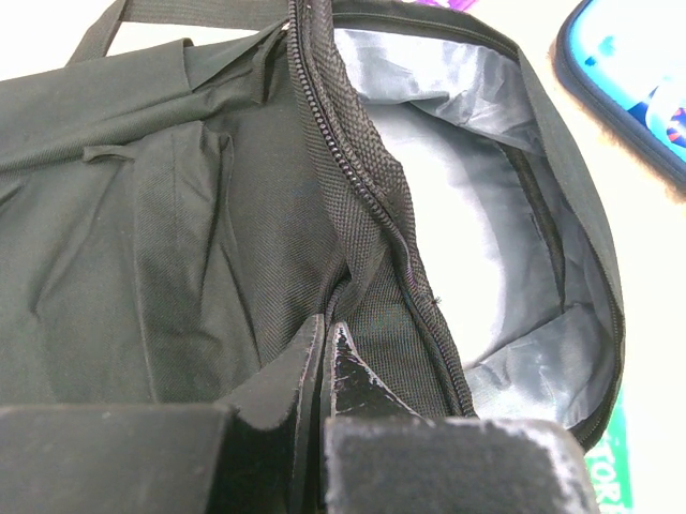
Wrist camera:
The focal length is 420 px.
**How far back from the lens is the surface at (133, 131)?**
0.282 meters.

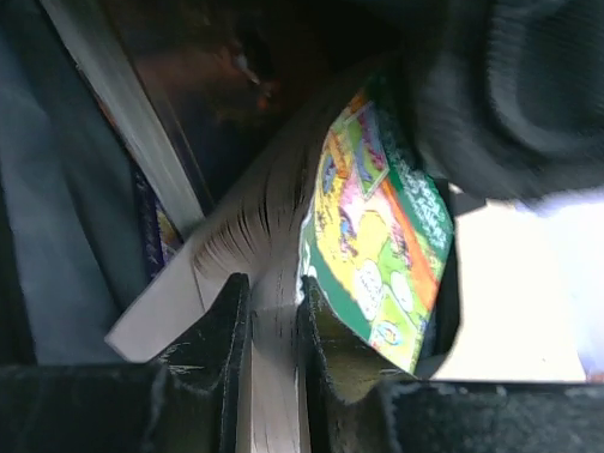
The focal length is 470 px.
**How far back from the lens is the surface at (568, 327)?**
0.598 meters.

